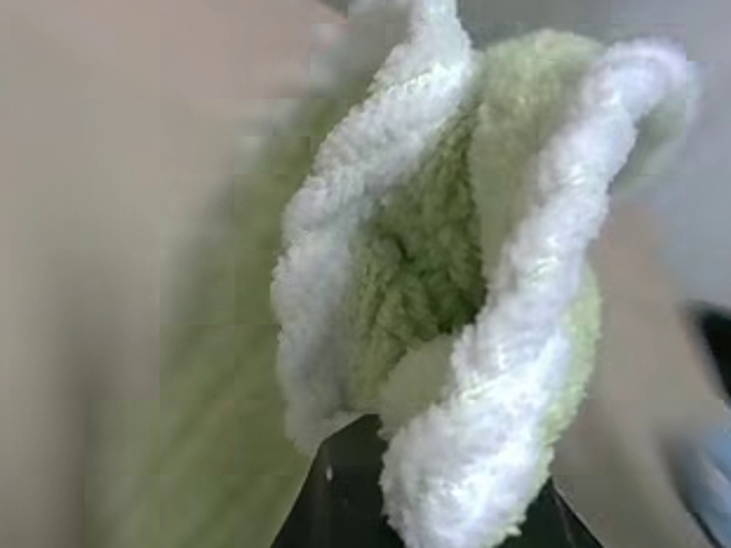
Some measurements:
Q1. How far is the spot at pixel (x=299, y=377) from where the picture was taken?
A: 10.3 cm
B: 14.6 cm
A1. A

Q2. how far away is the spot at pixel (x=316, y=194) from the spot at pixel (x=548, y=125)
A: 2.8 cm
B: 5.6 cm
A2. A

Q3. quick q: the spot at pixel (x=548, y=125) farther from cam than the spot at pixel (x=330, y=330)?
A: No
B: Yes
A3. A

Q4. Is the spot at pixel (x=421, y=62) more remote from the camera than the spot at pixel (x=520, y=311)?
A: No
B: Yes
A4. B

